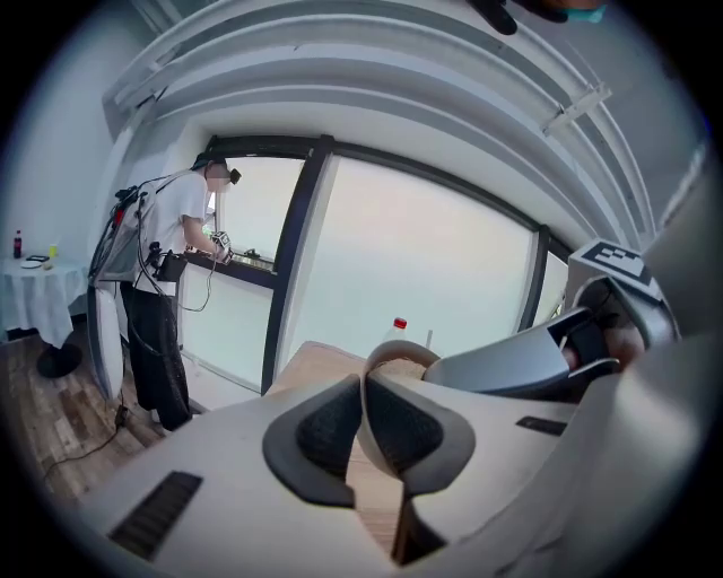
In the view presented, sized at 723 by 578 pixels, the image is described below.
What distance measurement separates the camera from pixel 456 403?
0.182 ft

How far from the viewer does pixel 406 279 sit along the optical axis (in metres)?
0.953

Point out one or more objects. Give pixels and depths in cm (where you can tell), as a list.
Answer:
- bowl [398,352]: 13.5 cm
- person [157,327]

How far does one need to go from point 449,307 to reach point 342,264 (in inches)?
27.17

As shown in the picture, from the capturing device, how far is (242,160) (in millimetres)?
903

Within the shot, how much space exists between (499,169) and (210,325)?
199.2cm

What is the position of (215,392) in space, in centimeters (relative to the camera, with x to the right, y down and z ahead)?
(-94.1, 68.9, 79.5)

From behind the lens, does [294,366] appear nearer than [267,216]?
Yes

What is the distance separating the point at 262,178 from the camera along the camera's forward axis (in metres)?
0.949

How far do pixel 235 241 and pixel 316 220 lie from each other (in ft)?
2.402

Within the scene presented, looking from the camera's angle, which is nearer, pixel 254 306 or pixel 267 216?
pixel 254 306

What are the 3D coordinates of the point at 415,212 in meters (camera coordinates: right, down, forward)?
(0.322, -0.434, 0.925)

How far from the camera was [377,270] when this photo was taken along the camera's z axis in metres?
0.949

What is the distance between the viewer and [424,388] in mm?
71

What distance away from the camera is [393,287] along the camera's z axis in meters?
0.957

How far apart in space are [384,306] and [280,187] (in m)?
1.009

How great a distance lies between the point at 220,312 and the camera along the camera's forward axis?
928 millimetres

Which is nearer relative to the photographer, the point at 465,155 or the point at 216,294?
the point at 465,155
